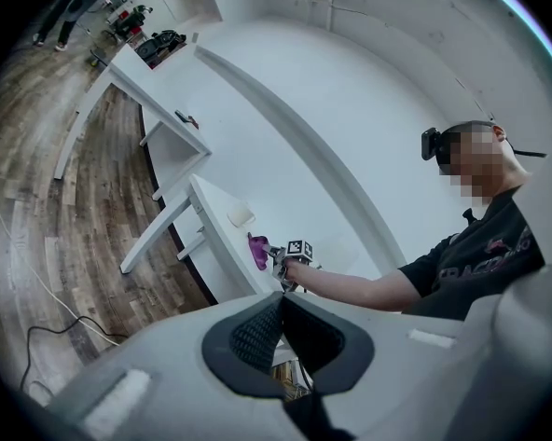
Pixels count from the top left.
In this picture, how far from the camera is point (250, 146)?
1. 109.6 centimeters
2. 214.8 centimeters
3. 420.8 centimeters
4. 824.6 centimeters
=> 1
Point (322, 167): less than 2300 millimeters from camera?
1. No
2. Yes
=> 2
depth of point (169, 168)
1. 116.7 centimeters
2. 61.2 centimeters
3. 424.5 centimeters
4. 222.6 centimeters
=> 1
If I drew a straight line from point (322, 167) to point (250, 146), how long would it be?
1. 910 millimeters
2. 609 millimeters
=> 2
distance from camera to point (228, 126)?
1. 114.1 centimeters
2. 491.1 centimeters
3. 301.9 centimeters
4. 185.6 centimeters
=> 1
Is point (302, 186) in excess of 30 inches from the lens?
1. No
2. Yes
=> 2
